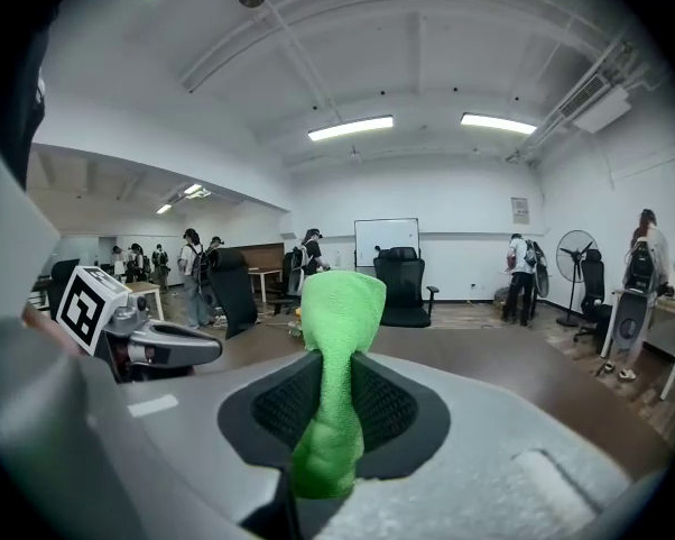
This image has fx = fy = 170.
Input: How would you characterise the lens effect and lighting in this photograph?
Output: The photograph has strong fisheye distortion with dark corners, and the room is lit by bright ceiling lights.
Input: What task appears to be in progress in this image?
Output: The gripper appears to be picking up or handling a piece of green fabric at a table.
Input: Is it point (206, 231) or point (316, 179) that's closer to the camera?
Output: point (316, 179)
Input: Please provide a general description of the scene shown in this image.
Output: The image shows a large room with white walls, ceiling lights, office chairs, a whiteboard and a standing fan, viewed through a wide-angle lens. Several people are standing in different parts of the room, some of them wearing backpacks. In the foreground, a gripper holds a soft green item above a brown table.
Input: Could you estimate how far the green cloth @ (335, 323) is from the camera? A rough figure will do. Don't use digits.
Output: eleven centimetres
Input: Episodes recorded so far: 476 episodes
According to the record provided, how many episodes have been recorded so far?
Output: A total of 476 episodes have been recorded so far.
